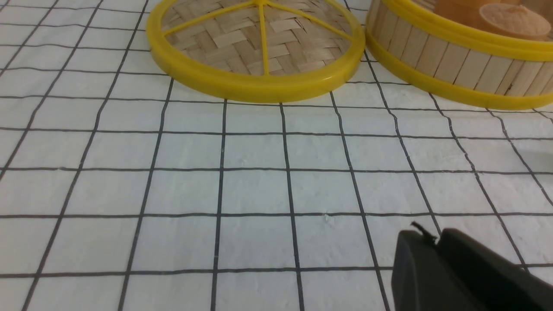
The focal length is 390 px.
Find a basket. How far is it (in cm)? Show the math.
Location: (484, 69)
Endpoints: (446, 97), (470, 27)
Apparent size = sqrt((470 - 446)^2 + (97 - 27)^2) = 74 px
Physical size ≈ 6.6 cm
Depth = focal length * physical size / apparent size = 390 * 6.6 / 74 = 34.8 cm
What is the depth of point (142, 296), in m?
0.210
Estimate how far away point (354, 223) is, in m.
0.257
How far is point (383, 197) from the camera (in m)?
0.276
